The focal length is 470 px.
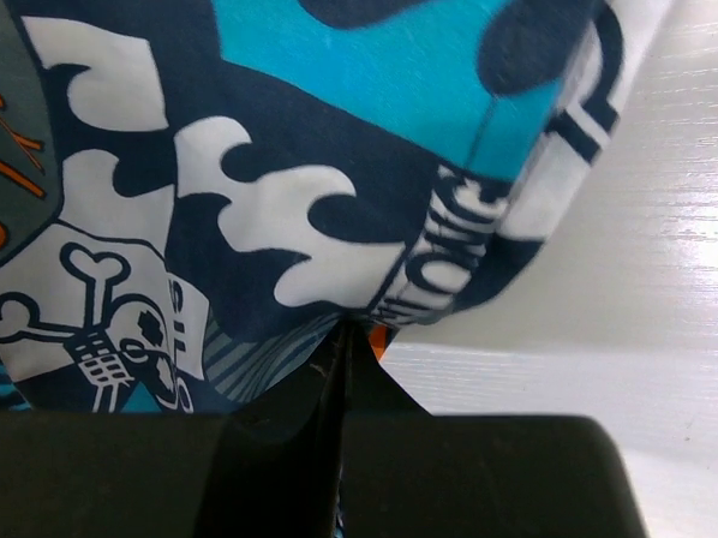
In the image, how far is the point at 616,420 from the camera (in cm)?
13.7

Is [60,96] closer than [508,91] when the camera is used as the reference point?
No

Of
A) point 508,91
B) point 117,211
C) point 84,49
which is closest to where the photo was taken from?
point 508,91

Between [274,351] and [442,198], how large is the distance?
6.7cm

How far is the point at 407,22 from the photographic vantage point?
94 mm

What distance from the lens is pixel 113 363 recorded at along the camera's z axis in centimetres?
16.9

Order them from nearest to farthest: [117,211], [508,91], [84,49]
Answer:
[508,91]
[84,49]
[117,211]

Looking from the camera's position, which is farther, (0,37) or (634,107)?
(0,37)

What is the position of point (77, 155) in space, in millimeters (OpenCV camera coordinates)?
(-82, -33, 138)

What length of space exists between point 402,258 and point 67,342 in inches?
5.02

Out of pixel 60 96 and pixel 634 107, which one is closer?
pixel 634 107

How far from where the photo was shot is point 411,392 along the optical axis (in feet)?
0.53

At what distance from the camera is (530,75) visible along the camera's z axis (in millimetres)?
92

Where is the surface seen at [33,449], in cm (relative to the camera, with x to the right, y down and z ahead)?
(-2.3, 1.3, 3.4)

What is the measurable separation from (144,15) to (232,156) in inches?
1.47

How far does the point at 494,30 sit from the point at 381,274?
0.06 m

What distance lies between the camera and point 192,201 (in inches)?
5.27

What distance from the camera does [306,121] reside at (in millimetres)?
111

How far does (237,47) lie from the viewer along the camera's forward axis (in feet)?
0.35

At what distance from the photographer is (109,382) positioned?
17.1 cm

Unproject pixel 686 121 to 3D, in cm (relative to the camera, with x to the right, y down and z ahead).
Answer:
(6.6, -3.0, 9.4)

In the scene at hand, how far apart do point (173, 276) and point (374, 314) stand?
0.07 meters

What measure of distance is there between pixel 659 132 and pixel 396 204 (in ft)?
0.19
